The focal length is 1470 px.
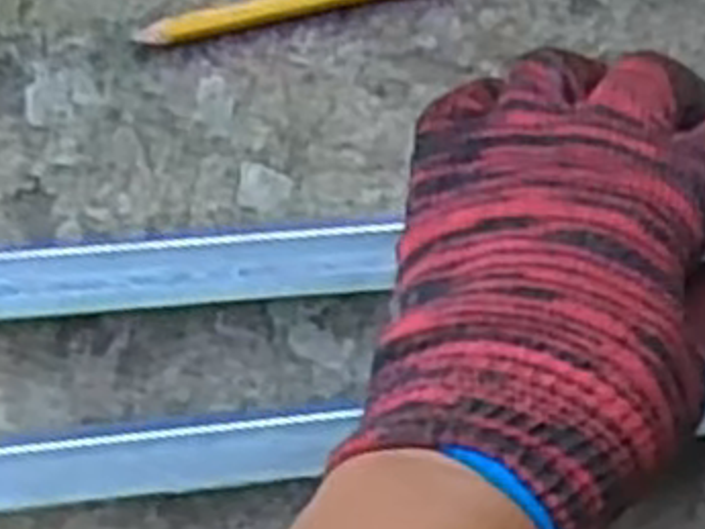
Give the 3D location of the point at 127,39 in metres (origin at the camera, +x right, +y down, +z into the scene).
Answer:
(-0.067, -0.067, 0.454)

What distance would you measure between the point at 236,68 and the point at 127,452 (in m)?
0.120

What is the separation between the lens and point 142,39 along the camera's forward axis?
45.0 cm

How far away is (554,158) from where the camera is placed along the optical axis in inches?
15.42

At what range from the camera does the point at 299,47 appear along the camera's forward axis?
1.477 feet

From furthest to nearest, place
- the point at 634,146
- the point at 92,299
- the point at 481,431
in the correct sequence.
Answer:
the point at 92,299
the point at 634,146
the point at 481,431

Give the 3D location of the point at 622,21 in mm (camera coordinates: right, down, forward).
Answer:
(81, -74, 440)

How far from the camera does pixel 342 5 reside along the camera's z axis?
0.445 m

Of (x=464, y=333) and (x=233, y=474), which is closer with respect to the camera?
(x=464, y=333)

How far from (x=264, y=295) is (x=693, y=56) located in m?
0.148

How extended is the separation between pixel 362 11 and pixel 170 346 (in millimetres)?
120

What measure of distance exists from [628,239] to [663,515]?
12.6 centimetres

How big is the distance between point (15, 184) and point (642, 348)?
20.4 cm

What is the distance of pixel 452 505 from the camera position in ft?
1.134

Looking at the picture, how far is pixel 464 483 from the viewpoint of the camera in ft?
1.157

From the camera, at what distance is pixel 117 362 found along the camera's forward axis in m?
0.471

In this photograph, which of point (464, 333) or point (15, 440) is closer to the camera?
point (464, 333)

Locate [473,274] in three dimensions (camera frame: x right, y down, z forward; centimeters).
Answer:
(3.2, 0.3, 38.9)

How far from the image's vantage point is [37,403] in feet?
1.555

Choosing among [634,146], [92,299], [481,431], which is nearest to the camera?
[481,431]

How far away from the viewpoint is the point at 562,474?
35.6 cm

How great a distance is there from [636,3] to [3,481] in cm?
23.8
